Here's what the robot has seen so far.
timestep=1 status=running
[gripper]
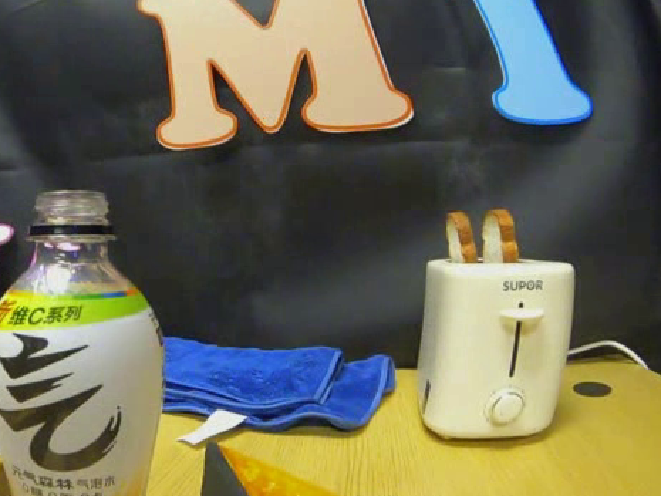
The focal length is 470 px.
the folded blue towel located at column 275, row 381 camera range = 57 cm.
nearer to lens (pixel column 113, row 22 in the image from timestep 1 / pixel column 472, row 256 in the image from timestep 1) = Pixel column 472, row 256 in the image from timestep 1.
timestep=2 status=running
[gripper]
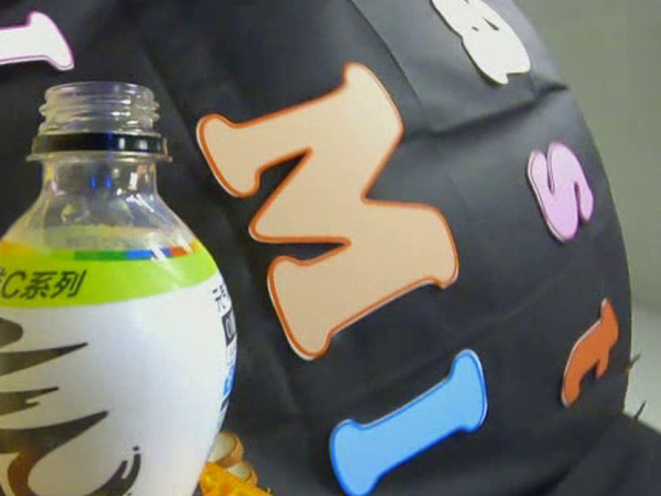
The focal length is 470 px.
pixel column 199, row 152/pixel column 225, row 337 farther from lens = Pixel column 199, row 152.
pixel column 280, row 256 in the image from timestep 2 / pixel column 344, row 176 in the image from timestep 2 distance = 17 cm.
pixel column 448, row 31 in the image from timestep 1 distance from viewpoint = 65 cm.
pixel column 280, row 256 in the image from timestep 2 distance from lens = 65 cm.
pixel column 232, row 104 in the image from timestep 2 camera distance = 64 cm.
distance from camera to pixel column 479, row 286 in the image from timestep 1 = 41 cm.
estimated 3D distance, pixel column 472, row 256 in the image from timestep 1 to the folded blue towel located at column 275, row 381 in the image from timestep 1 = 30 cm.
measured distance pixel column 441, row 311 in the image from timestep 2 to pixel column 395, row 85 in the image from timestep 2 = 43 cm.
